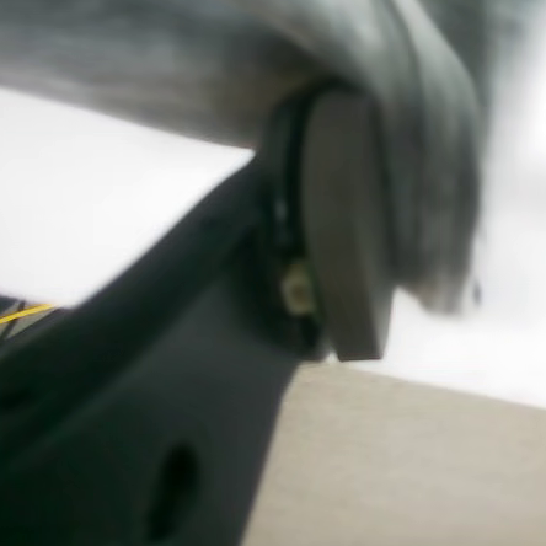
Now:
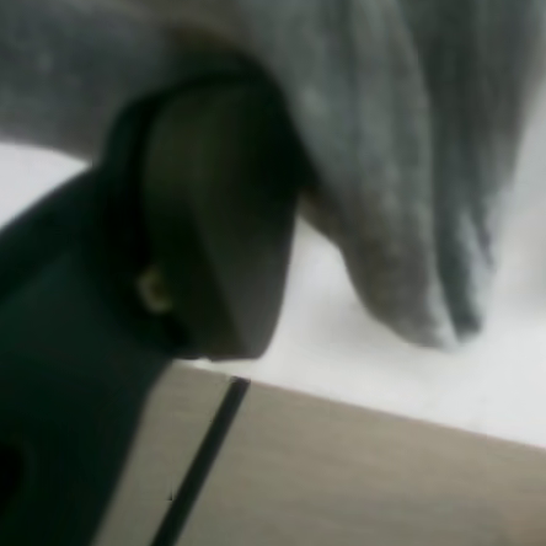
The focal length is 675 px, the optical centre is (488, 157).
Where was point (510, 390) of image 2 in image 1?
out of view
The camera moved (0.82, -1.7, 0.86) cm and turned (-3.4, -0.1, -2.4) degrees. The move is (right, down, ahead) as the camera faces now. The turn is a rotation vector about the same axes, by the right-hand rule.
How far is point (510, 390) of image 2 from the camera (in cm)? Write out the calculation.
Match in image 1: out of view, so can't triangulate
Depth ≈ 16.1 cm
